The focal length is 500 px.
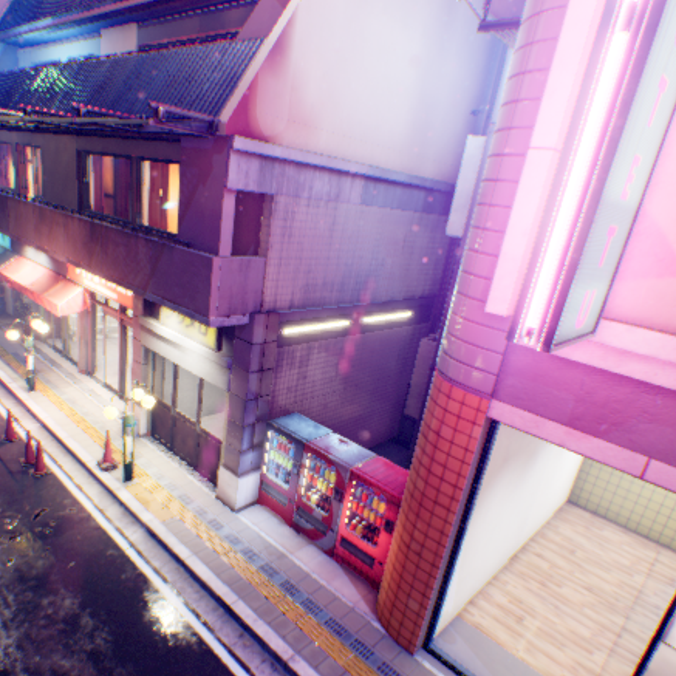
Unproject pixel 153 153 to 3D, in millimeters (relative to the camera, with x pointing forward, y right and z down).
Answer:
(11442, -4260, -4161)

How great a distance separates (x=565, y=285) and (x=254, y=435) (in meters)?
7.37

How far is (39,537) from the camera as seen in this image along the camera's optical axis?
8736 mm

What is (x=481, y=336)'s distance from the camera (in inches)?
254

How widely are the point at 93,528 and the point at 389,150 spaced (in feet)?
32.7

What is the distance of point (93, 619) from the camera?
23.8 feet

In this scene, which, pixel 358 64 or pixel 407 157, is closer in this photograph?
pixel 358 64

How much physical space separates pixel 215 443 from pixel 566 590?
25.7ft

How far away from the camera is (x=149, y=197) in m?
12.4

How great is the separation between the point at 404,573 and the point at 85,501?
695 centimetres

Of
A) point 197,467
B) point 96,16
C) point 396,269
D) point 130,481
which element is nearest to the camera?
point 130,481

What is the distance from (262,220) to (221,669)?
748 cm

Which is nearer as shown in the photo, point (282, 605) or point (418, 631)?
point (418, 631)

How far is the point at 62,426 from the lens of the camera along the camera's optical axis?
1246 cm

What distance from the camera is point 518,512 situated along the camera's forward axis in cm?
997

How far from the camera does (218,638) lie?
7.41 meters

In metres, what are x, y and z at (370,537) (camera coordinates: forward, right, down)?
(8.90, 0.58, 3.70)

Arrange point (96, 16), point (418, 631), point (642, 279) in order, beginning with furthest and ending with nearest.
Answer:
point (96, 16) > point (418, 631) > point (642, 279)

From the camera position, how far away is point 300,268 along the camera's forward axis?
9.99 metres

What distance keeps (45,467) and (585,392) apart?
1101 centimetres

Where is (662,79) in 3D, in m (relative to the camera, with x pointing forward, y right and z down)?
(4.31, 2.48, -1.96)

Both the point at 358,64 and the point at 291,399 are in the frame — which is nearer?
the point at 358,64

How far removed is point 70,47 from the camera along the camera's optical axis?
55.8 ft
